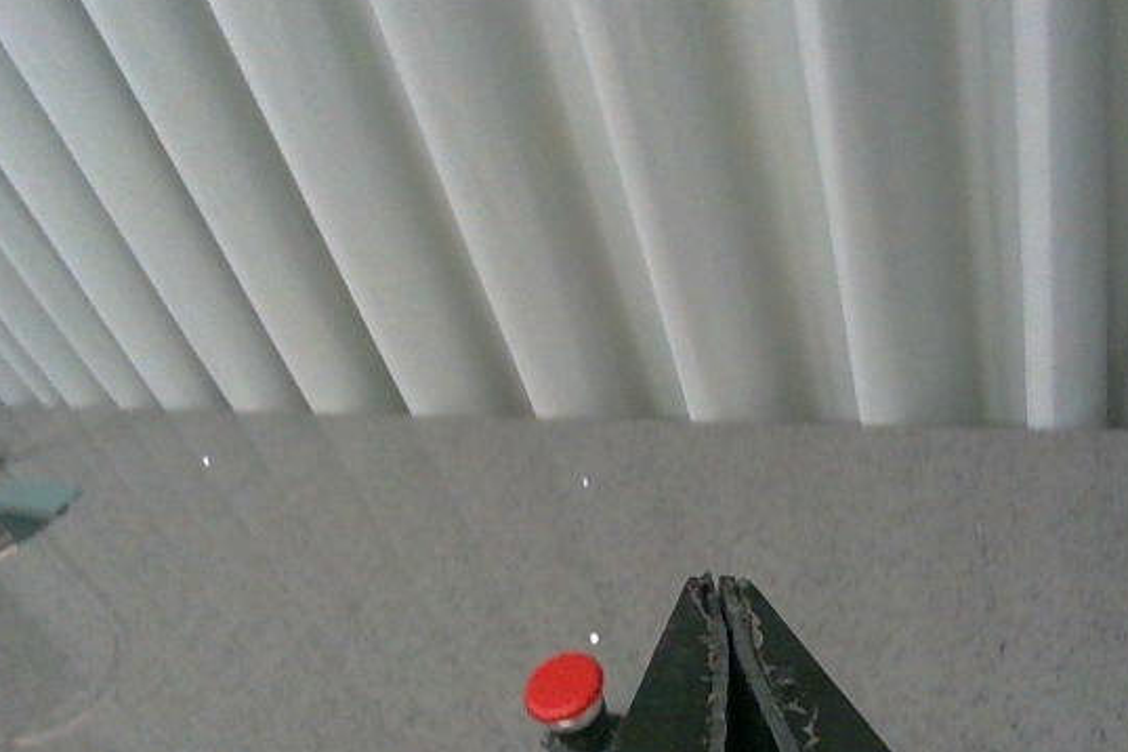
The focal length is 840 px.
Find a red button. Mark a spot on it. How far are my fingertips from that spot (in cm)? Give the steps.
Where the fingertips would meet: pixel (686, 603), depth ≈ 10.0 cm
Red button: pixel (566, 683), depth ≈ 36.8 cm
Forward = object depth - fingertip depth = 36.8 - 10.0 = 26.8 cm
Right of the fingertips ≈ -3.2 cm
Down from the fingertips ≈ 9.6 cm
Total distance = sqrt(forward^2 + right^2 + down^2) = sqrt(26.8^2 + (-3.2)^2 + 9.6^2) = 28.6 cm
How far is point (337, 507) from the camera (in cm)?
71.8
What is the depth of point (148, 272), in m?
0.819
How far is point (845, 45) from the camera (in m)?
0.466
